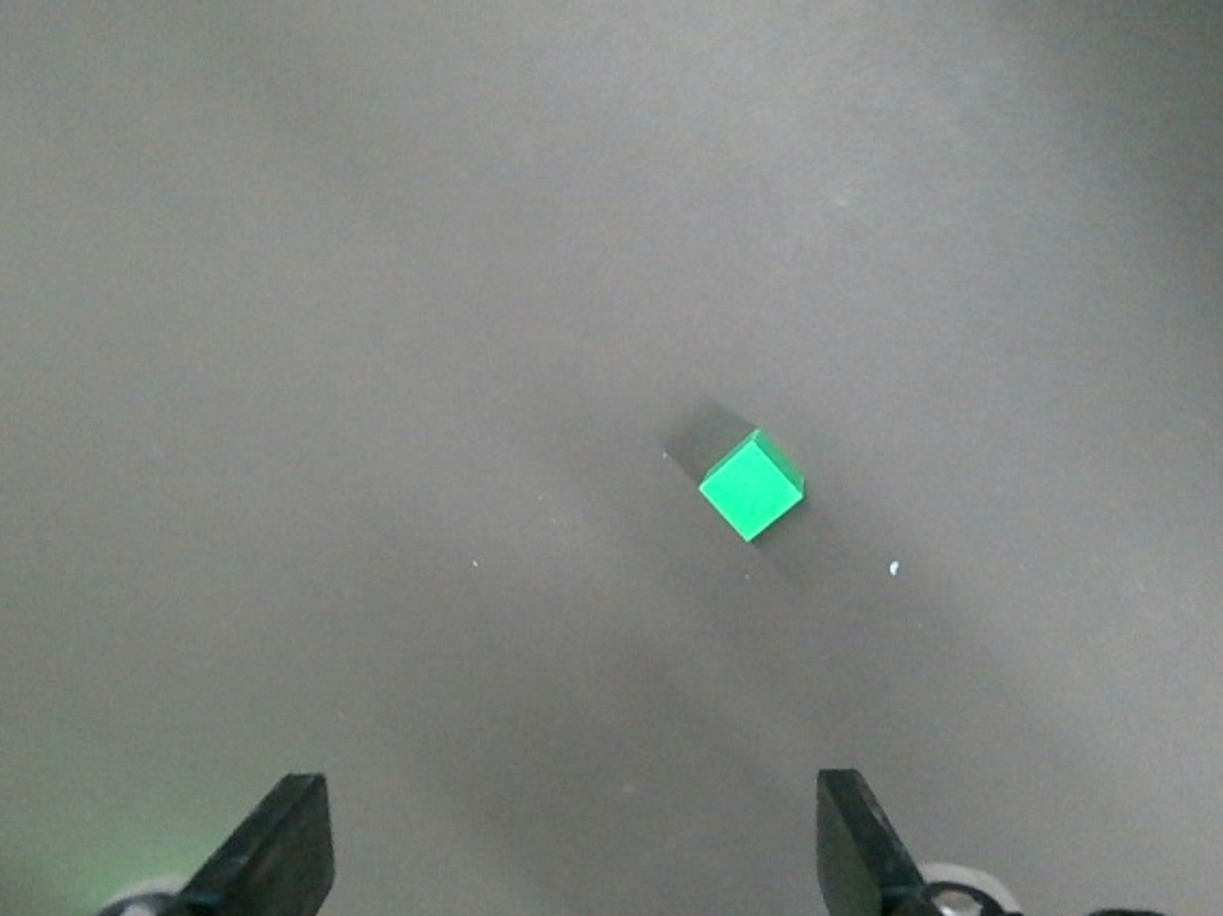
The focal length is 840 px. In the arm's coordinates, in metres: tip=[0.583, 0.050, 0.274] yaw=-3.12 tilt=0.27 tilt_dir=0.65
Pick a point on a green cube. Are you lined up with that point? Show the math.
Green cube: at (755, 485)
Going straight down, the gripper lands at: (721, 515)
Error right in the picture ≈ 0.016 m
Error up in the picture ≈ 0.016 m
Picture right, in the arm's axes = (cos(yaw), sin(yaw)) = (cos(-3.12), sin(-3.12)) = (-1.000, -0.022)
Picture up, in the arm's axes = (-sin(yaw), cos(yaw)) = (0.022, -1.000)
Move = error right * picture right + error up * picture up = 0.016 * (-1.000, -0.022) + 0.016 * (0.022, -1.000) = (-0.016, -0.016) m
Target = tip + move = (0.583, 0.050) + (-0.016, -0.016) = (0.567, 0.034) m
Distance to move = sqrt((-0.016)^2 + (-0.016)^2) = 0.023 m
Lined up (within 0.02 m)? 0.023 >= 0.02, so no
